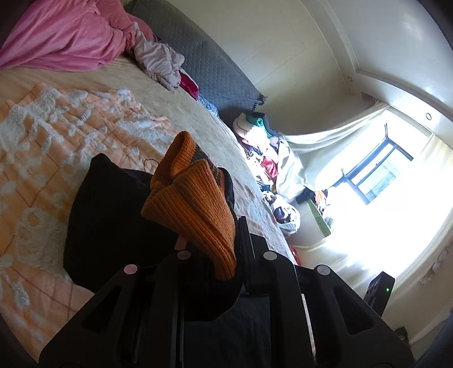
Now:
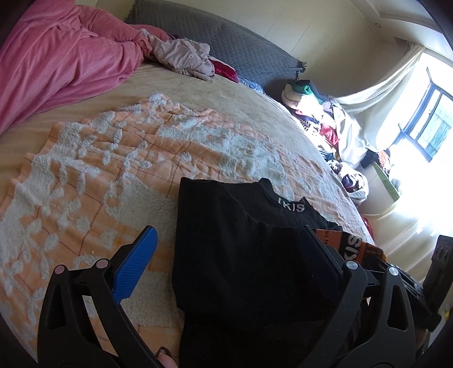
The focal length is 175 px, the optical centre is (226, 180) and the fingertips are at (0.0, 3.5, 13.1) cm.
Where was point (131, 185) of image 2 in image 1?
[86, 160]
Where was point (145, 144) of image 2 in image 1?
[105, 129]
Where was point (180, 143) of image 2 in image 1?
[134, 137]
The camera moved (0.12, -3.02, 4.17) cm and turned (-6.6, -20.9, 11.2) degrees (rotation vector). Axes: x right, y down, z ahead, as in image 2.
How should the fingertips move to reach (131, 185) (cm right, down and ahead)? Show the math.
Same point in image 1: (86, 160)
Lens distortion: too large to triangulate
Estimated depth ≈ 21.1 cm
Right of the camera ≈ -12.8 cm
Down from the camera ≈ 0.7 cm
From the fingertips = (right, down, depth) - fingertips = (-12.8, 0.7, 21.1) - (0.0, 3.5, 13.1) = (-12.8, -2.8, 8.0) cm
Between the fingers? no
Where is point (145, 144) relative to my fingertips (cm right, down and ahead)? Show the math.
Same point in image 1: (105, 129)
Lens distortion: too large to triangulate
Estimated depth ≈ 26.8 cm
Right of the camera ≈ -13.6 cm
Down from the camera ≈ -6.1 cm
From the fingertips = (right, down, depth) - fingertips = (-13.6, -6.1, 26.8) - (0.0, 3.5, 13.1) = (-13.6, -9.6, 13.7) cm
Between the fingers? no
